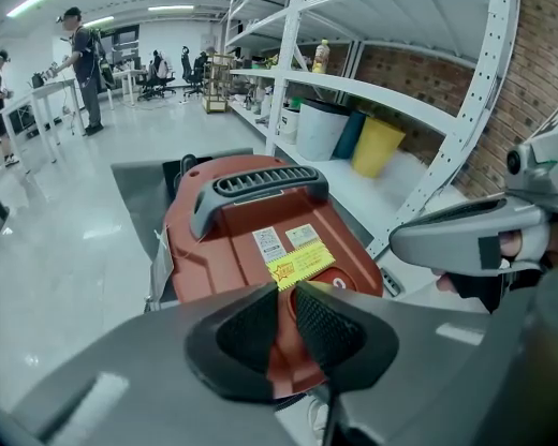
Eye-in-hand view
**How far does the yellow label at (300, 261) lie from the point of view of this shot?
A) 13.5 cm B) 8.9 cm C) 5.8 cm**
A)

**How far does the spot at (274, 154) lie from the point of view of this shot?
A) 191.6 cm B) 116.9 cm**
B)

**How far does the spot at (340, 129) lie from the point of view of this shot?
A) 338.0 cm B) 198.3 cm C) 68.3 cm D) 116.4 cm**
C)

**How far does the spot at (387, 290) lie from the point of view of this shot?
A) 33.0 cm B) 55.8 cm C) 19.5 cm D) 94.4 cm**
B)

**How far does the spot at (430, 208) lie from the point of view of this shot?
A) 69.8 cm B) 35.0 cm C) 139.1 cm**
B)

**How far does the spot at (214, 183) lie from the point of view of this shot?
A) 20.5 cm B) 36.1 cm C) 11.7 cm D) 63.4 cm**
C)

